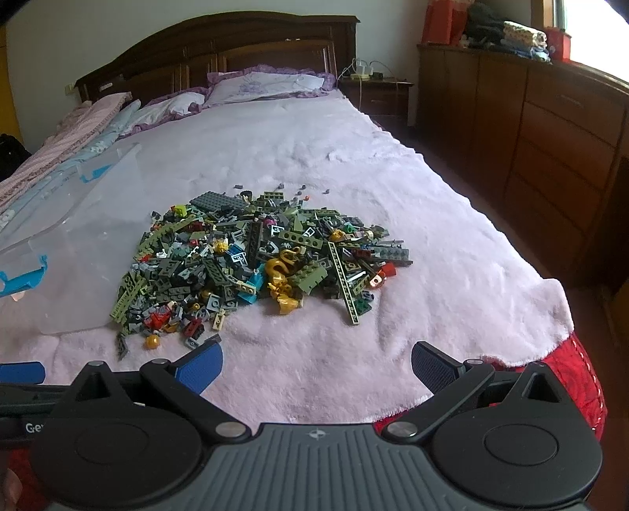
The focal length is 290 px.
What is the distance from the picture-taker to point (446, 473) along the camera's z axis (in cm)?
4.1

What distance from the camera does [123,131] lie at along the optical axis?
1.29m

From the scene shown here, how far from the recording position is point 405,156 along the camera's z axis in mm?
612

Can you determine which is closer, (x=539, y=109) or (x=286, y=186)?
(x=286, y=186)

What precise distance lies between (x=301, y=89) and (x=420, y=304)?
1563 millimetres

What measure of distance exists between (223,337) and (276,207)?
24.0 cm

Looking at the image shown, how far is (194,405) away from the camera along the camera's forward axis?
62 mm

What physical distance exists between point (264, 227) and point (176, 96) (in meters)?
1.81

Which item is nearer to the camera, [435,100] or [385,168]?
[385,168]

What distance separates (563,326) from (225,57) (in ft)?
7.01

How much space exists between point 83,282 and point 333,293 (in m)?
0.28

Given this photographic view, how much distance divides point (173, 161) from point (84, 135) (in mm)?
969

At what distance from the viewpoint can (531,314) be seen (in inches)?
10.39

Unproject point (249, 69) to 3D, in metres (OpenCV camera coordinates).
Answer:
(-0.444, -1.319, 1.515)

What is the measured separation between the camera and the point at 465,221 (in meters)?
0.41

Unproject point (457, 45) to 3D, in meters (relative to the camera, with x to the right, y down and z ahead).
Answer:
(0.879, -1.447, 1.269)

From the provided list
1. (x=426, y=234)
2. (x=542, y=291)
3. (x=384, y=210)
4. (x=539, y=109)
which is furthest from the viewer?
(x=539, y=109)

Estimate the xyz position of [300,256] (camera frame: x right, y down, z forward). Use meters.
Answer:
(-0.019, -0.019, 0.322)

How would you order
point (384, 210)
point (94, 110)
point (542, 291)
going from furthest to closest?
1. point (94, 110)
2. point (384, 210)
3. point (542, 291)

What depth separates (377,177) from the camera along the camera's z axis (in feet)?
1.71

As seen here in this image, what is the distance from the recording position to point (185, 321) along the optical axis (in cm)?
28.9

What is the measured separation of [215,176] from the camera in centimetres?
58.8

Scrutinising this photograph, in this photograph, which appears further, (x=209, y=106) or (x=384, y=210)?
(x=209, y=106)
